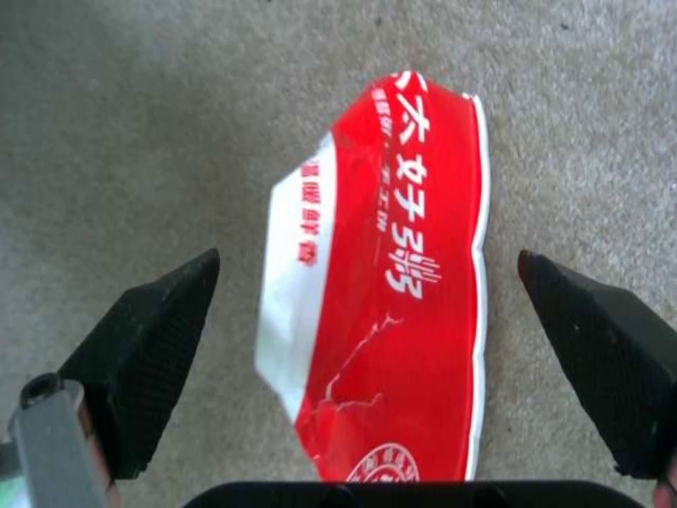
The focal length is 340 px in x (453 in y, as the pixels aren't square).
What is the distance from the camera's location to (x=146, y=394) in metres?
0.080

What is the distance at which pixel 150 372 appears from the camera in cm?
8.1

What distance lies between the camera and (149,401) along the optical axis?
8.1 centimetres
